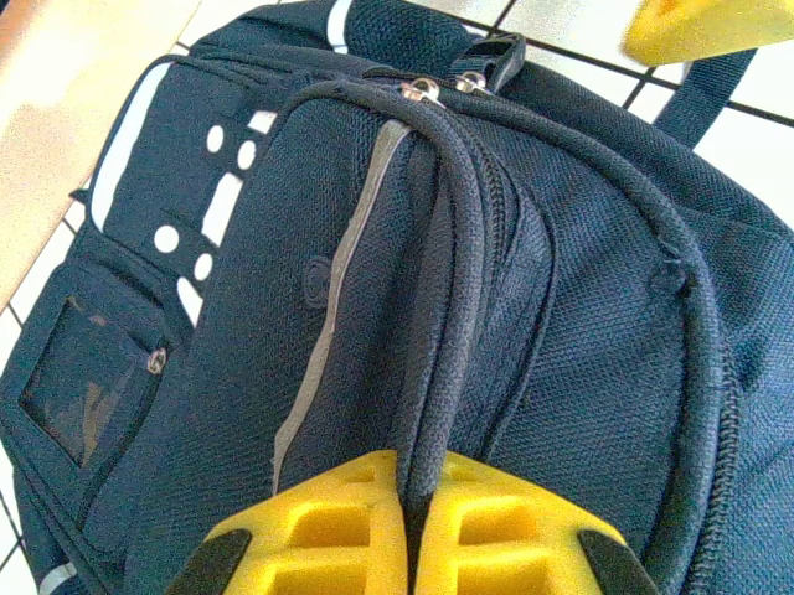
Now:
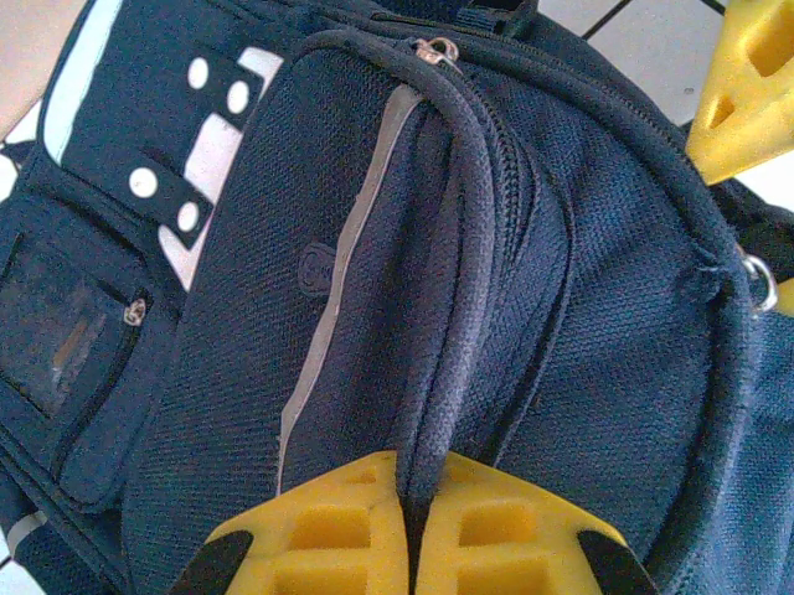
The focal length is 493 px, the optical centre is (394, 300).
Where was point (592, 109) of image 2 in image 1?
moved
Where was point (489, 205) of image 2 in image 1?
moved
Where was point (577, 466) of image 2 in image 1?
moved
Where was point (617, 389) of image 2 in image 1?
moved
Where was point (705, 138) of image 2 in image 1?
moved
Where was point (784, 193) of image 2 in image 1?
out of view
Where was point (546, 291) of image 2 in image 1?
moved
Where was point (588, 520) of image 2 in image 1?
on the gripper
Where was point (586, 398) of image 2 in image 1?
moved
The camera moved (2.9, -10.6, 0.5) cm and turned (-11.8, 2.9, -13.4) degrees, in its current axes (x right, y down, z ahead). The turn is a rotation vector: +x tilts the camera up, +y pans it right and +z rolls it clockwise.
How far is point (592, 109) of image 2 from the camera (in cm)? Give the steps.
In image 1: it moved, so can't triangulate
Depth by eye ≈ 10.7 cm
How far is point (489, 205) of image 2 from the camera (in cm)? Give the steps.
In image 1: it moved, so can't triangulate
Depth by eye ≈ 8.2 cm
